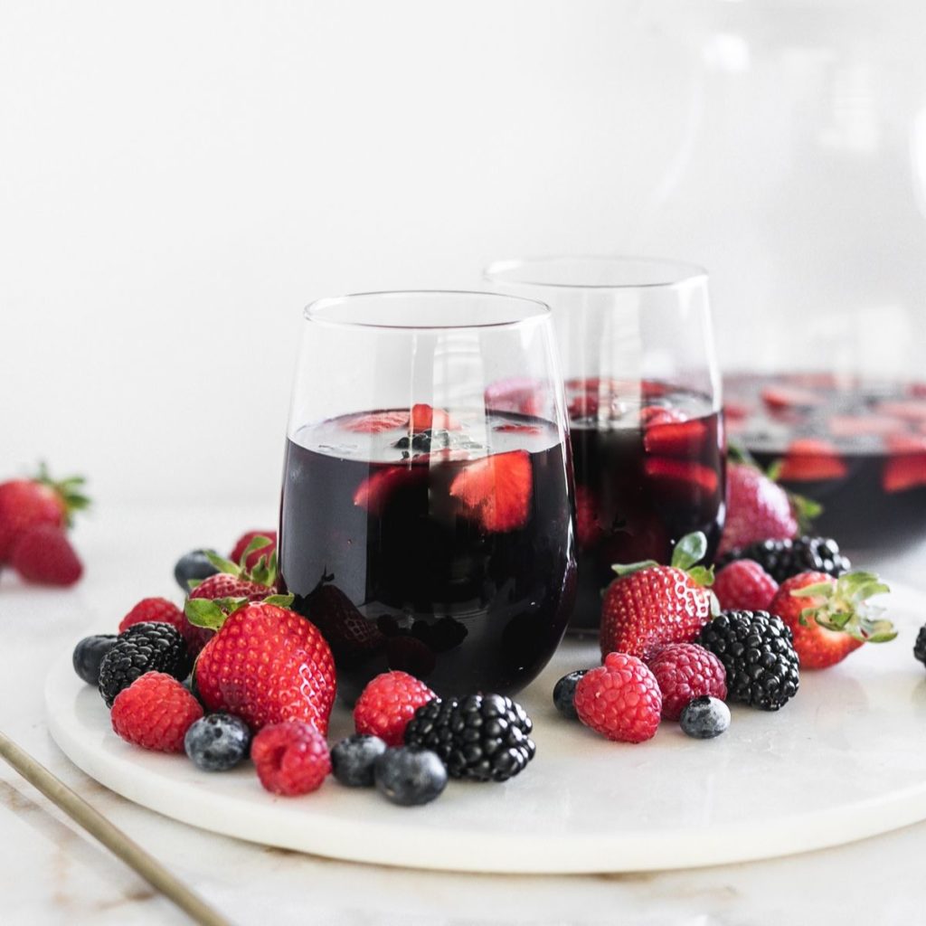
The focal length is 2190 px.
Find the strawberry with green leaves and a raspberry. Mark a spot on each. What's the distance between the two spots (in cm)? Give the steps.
Strawberry with green leaves: at (658, 602), depth: about 66.2 cm
Raspberry: at (155, 712), depth: about 60.6 cm
Gap across the image: about 14.7 cm
Depth gap = 66.2 - 60.6 = 5.6 cm
Straight-line distance = sqrt(gap across the image^2 + depth gap^2) = sqrt(14.7^2 + 5.6^2) = 15.7 cm
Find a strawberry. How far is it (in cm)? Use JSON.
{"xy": [268, 668], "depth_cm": 60.3}
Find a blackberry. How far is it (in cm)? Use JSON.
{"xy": [792, 556], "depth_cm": 73.4}
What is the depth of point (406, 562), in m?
0.615
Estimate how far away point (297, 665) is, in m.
0.605
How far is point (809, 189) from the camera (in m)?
0.888
